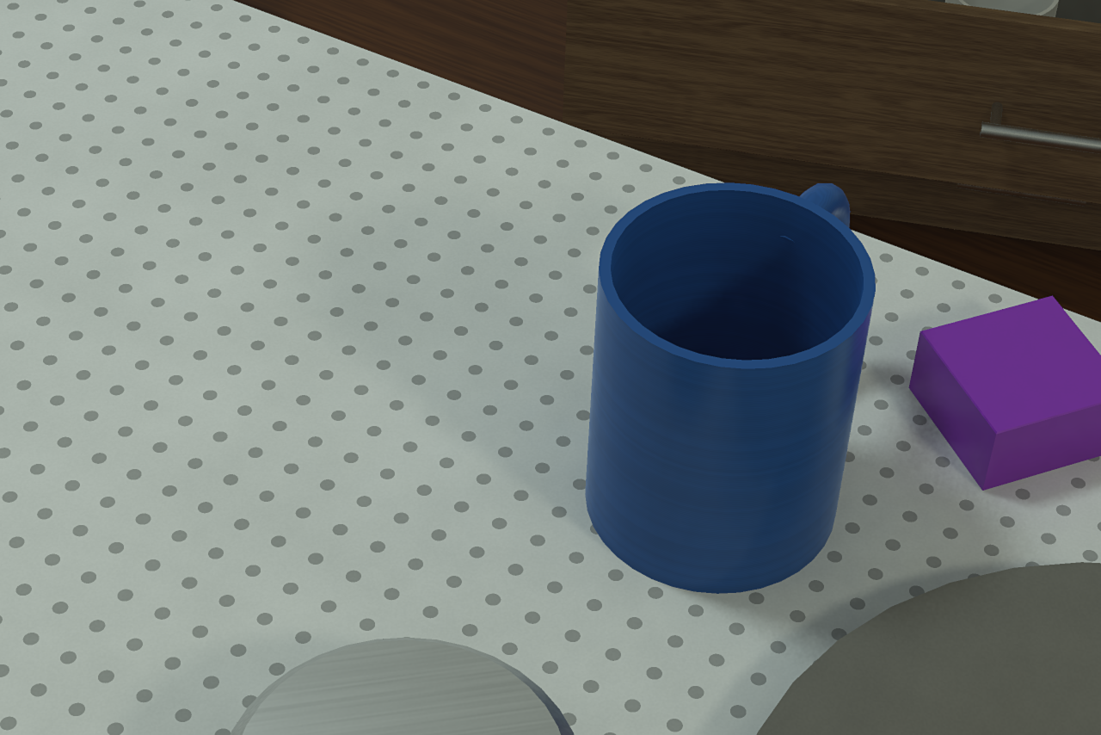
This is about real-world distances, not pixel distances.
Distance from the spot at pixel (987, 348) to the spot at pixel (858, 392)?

4.1 centimeters

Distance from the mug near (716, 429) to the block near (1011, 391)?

11.1 centimeters

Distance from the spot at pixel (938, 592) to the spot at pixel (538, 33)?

156.2 centimeters

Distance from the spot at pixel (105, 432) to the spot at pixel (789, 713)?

21.3 centimeters

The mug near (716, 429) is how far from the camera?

55.4 centimeters

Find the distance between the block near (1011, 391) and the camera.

62.3 centimeters

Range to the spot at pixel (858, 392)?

65.4 centimeters

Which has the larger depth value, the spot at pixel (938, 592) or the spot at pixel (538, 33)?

The spot at pixel (538, 33)

